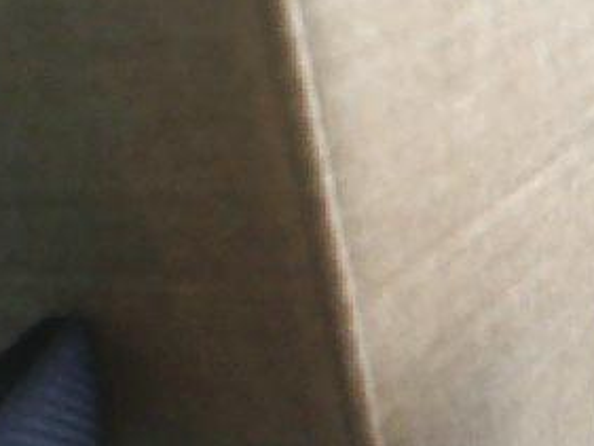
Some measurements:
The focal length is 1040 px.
- depth of point column 271, row 140: 100 millimeters.
- estimated depth of point column 578, row 275: 150 millimeters.
- depth of point column 252, row 256: 107 millimeters.
- camera-to-box at column 518, row 34 distance: 127 millimeters.
- lens-to-point column 381, row 394 distance: 114 millimeters.
- point-to-point distance the box at column 518, row 34–point column 381, row 394: 47 millimeters.
- far object point column 326, row 360 vs point column 544, row 66: Point column 544, row 66.
- range to point column 172, row 34: 100 millimeters.
